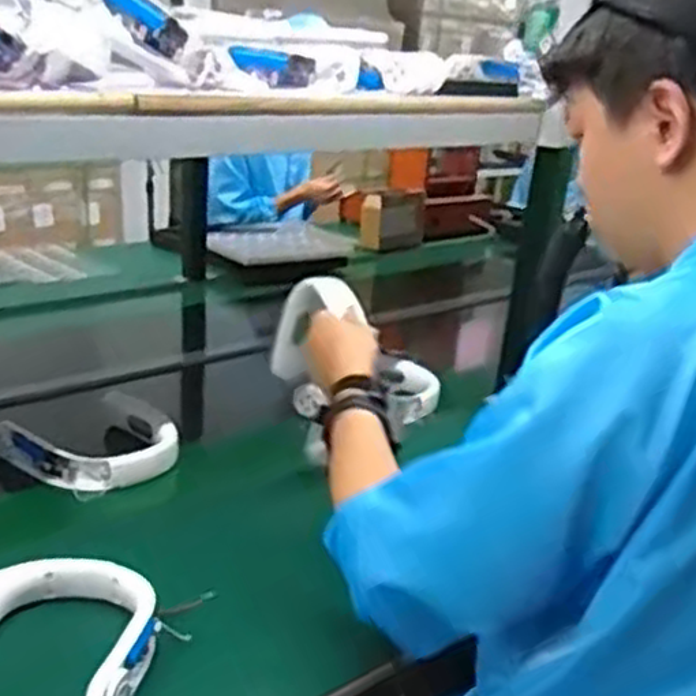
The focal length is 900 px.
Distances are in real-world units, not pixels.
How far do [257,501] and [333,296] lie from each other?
0.286 metres

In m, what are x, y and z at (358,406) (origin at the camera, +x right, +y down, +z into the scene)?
(0.010, 0.065, 0.968)

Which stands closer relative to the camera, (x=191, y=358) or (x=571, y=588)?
(x=571, y=588)

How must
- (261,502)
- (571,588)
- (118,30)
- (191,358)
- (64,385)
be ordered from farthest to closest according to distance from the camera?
1. (191,358)
2. (64,385)
3. (261,502)
4. (118,30)
5. (571,588)

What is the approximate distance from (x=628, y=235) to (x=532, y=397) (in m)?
0.292

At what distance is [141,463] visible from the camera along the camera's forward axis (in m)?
1.157

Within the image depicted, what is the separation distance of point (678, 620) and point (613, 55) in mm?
453

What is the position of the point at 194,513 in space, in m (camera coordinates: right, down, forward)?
(-0.197, 0.213, 1.125)

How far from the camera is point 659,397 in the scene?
25.00 inches

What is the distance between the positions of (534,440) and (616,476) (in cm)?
6.5

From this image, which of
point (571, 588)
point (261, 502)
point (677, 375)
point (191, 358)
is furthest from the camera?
point (191, 358)

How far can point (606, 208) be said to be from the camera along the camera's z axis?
2.915ft

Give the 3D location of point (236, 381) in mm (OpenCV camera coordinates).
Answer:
(-212, 68, 1711)

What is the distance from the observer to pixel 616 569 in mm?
670

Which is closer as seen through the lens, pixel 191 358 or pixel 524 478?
pixel 524 478

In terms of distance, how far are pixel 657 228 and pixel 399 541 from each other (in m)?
0.391

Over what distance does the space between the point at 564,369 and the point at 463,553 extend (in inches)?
6.81

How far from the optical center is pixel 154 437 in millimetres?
1222

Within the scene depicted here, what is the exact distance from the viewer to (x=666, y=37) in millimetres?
763

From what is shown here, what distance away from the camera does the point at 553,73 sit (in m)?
0.844

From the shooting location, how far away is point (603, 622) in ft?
2.268

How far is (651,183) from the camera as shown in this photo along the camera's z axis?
86.5cm

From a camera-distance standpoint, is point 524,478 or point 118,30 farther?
point 118,30
